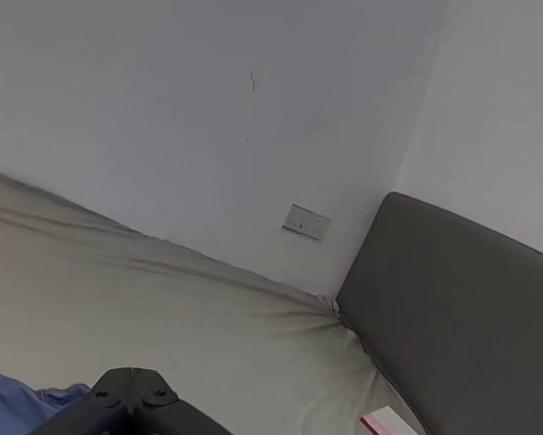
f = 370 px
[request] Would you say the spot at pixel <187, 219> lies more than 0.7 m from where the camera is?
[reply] Yes
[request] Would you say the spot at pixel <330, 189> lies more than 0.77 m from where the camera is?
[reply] Yes
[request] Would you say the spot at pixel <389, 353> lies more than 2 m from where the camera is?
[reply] No
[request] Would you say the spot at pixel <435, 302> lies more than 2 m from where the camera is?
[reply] No
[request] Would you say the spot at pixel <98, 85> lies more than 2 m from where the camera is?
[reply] No
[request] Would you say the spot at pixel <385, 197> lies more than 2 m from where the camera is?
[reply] No
